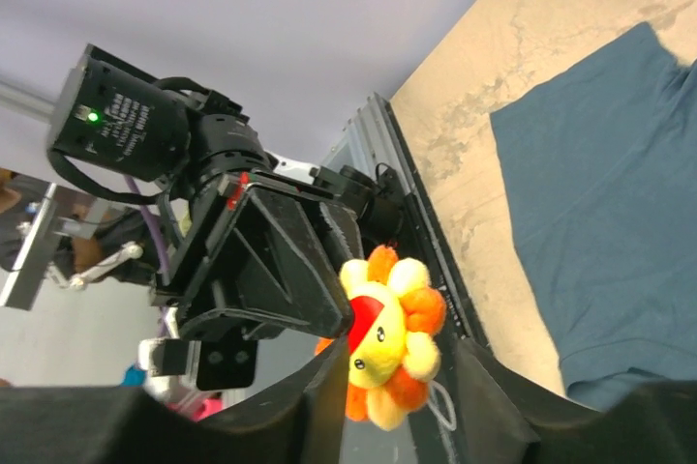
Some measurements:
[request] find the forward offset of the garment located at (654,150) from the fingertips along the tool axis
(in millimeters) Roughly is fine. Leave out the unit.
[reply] 253
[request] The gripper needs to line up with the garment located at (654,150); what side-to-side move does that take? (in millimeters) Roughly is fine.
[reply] 232 to the right
